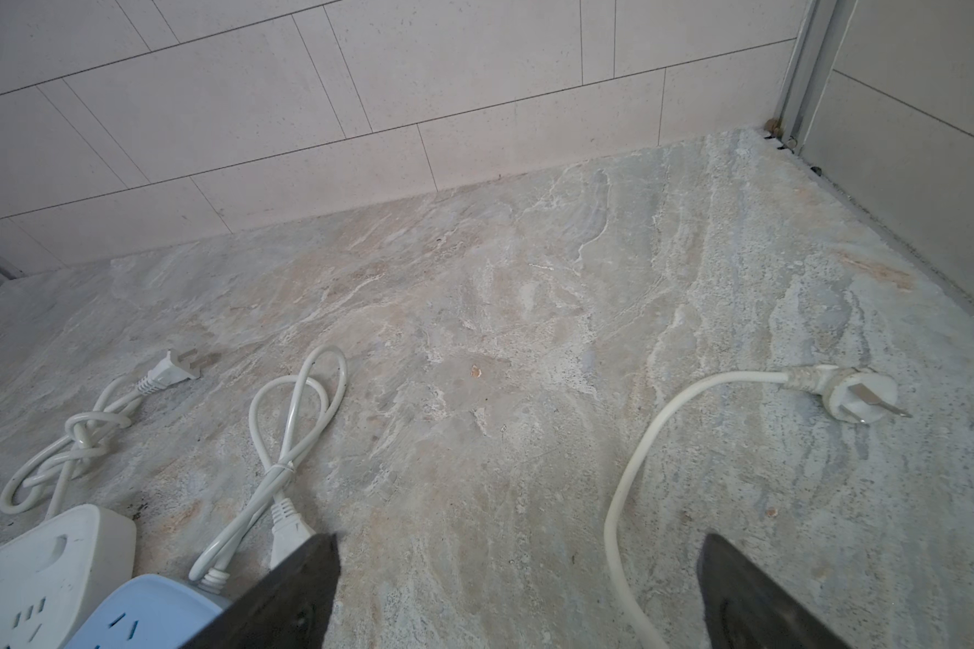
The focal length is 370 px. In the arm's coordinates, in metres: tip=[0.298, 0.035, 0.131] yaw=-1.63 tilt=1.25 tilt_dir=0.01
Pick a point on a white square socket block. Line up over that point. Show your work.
White square socket block: pixel (89, 531)
Spot straight below the gripper: (553, 639)
Error right in the picture ≈ -0.286 m
Error up in the picture ≈ 0.058 m
Picture right, in the arm's axes = (cos(yaw), sin(yaw)) = (cos(-1.63), sin(-1.63)) = (-0.059, -0.998)
Picture up, in the arm's axes = (-sin(yaw), cos(yaw)) = (0.998, -0.059)
Move = error right × picture right + error up × picture up = -0.286 × (-0.059, -0.998) + 0.058 × (0.998, -0.059) = (0.075, 0.282) m
New position = tip + move = (0.298, 0.035) + (0.075, 0.282) = (0.373, 0.317) m
Length of the move = √(0.075² + 0.282²) = 0.292 m
Lined up before the move (within 0.02 m)? 0.292 ≥ 0.02, so no
